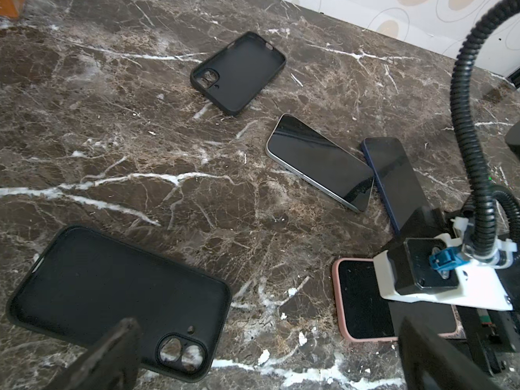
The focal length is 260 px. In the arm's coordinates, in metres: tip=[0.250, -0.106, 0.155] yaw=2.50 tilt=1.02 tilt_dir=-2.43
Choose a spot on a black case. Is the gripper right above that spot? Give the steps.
Black case: at (94, 280)
Where the gripper would land: (211, 343)
Error right in the image ≈ -0.095 m
Error up in the image ≈ 0.042 m
Image right, in the arm's axes = (cos(yaw), sin(yaw)) = (cos(2.50), sin(2.50)) = (-0.801, 0.598)
Image up, in the arm's axes = (-sin(yaw), cos(yaw)) = (-0.598, -0.801)
Move = error right × image right + error up × image up = -0.095 × (-0.801, 0.598) + 0.042 × (-0.598, -0.801) = (0.051, -0.090) m
Goal = tip + move = (0.250, -0.106) + (0.051, -0.090) = (0.301, -0.196) m
Distance to move = √(0.051² + (-0.090)²) = 0.103 m
Lined up (within 0.02 m)? 0.103 ≥ 0.02, so no
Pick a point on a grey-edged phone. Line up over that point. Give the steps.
Grey-edged phone: at (309, 154)
Where the gripper would land: (211, 343)
Error right in the image ≈ 0.100 m
Error up in the image ≈ 0.192 m
Image right, in the arm's axes = (cos(yaw), sin(yaw)) = (cos(2.50), sin(2.50)) = (-0.801, 0.598)
Image up, in the arm's axes = (-sin(yaw), cos(yaw)) = (-0.598, -0.801)
Move = error right × image right + error up × image up = 0.100 × (-0.801, 0.598) + 0.192 × (-0.598, -0.801) = (-0.195, -0.094) m
Goal = tip + move = (0.250, -0.106) + (-0.195, -0.094) = (0.055, -0.200) m
Distance to move = √((-0.195)² + (-0.094)²) = 0.216 m
Lined up before the move (within 0.02 m)? 0.216 ≥ 0.02, so no
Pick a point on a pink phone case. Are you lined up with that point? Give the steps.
Pink phone case: at (337, 285)
Where the gripper would land: (211, 343)
Error right in the image ≈ 0.121 m
Error up in the image ≈ 0.047 m
Image right, in the arm's axes = (cos(yaw), sin(yaw)) = (cos(2.50), sin(2.50)) = (-0.801, 0.598)
Image up, in the arm's axes = (-sin(yaw), cos(yaw)) = (-0.598, -0.801)
Move = error right × image right + error up × image up = 0.121 × (-0.801, 0.598) + 0.047 × (-0.598, -0.801) = (-0.125, 0.035) m
Goal = tip + move = (0.250, -0.106) + (-0.125, 0.035) = (0.125, -0.071) m
Distance to move = √((-0.125)² + 0.035²) = 0.130 m
Lined up (within 0.02 m)? 0.130 ≥ 0.02, so no
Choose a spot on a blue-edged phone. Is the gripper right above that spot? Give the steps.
Blue-edged phone: at (402, 193)
Where the gripper would land: (211, 343)
Error right in the image ≈ 0.237 m
Error up in the image ≈ 0.163 m
Image right, in the arm's axes = (cos(yaw), sin(yaw)) = (cos(2.50), sin(2.50)) = (-0.801, 0.598)
Image up, in the arm's axes = (-sin(yaw), cos(yaw)) = (-0.598, -0.801)
Move = error right × image right + error up × image up = 0.237 × (-0.801, 0.598) + 0.163 × (-0.598, -0.801) = (-0.287, 0.011) m
Goal = tip + move = (0.250, -0.106) + (-0.287, 0.011) = (-0.037, -0.095) m
Distance to move = √((-0.287)² + 0.011²) = 0.287 m
Lined up (within 0.02 m)? 0.287 ≥ 0.02, so no
